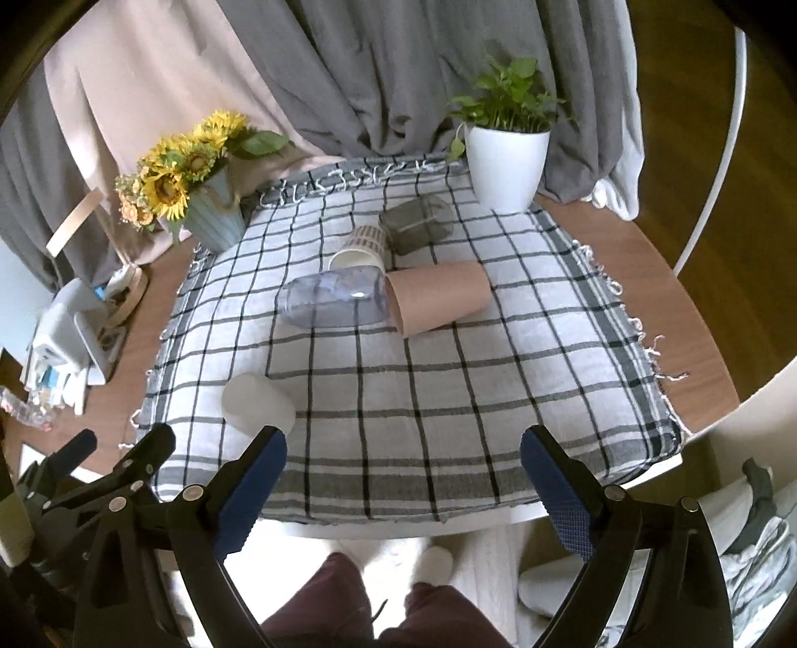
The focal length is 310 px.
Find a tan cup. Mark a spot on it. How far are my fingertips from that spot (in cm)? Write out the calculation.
Where the fingertips would meet: pixel (405, 427), depth ≈ 12.9 cm
Tan cup: pixel (427, 298), depth ≈ 30.8 cm
Ahead = object depth − fingertip depth = 30.8 − 12.9 = 17.9 cm
Right of the fingertips ≈ 2.4 cm
Down from the fingertips ≈ -8.1 cm
Total distance = √(ahead² + right² + down²) = √(17.9² + 2.4² + (-8.1)²) = 19.8 cm
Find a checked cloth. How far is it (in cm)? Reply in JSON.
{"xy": [408, 430], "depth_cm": 29.3}
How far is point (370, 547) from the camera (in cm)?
84.6
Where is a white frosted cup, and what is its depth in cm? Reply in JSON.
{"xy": [253, 404], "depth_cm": 26.3}
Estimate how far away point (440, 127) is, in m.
0.51
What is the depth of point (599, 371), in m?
0.30
